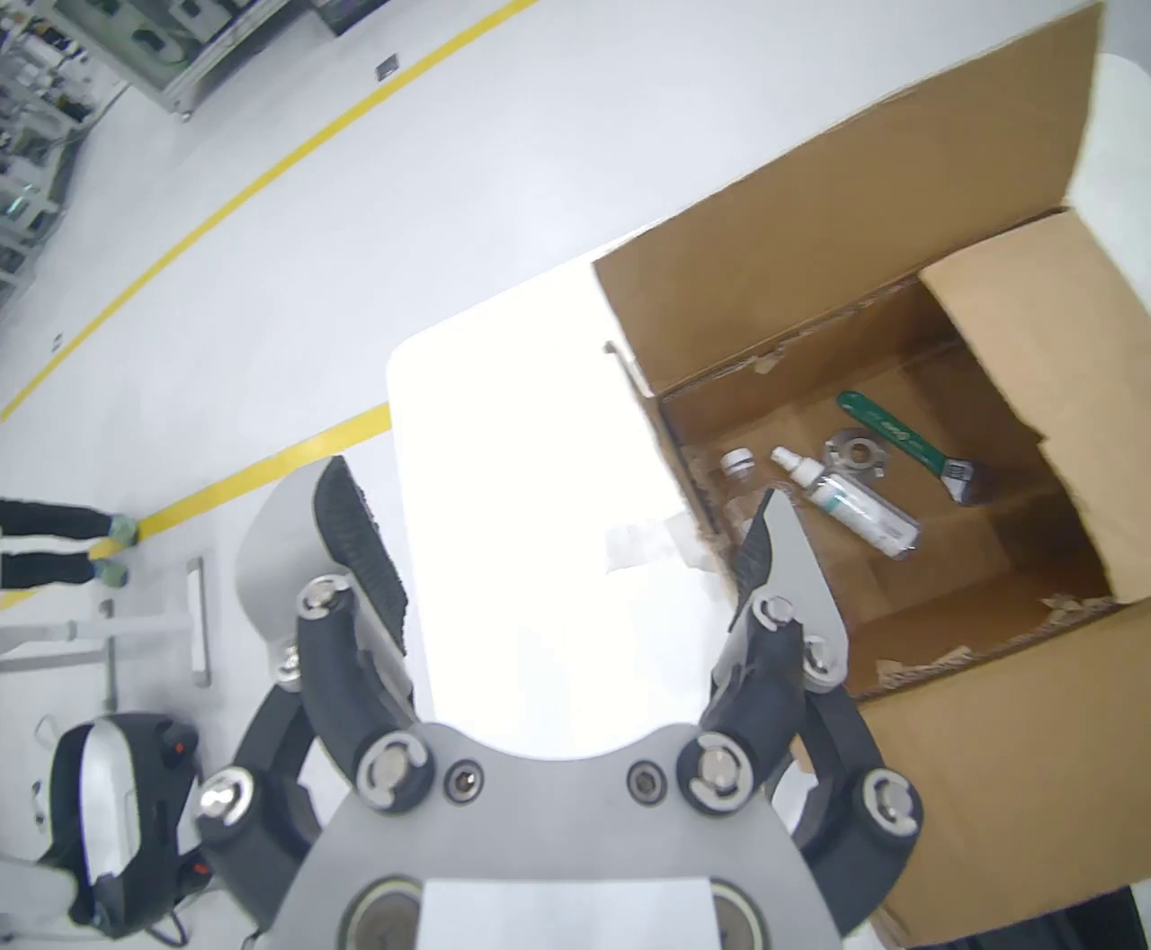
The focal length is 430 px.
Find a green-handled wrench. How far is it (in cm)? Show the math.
Location: (957, 473)
Endpoints: (852, 390), (978, 493)
Size in pixels = √((978 - 852)² + (493 - 390)²) = 163 px
Actual size ≈ 14.4 cm
Depth = focal length · actual size / size in pixels = 430 · 14.4 / 163 = 38.0 cm
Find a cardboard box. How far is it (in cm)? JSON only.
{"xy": [909, 258], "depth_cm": 27.0}
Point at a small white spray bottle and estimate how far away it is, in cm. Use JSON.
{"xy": [888, 529], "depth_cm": 36.3}
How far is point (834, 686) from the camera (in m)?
0.080
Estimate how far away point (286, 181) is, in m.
1.831
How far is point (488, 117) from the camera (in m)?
1.479
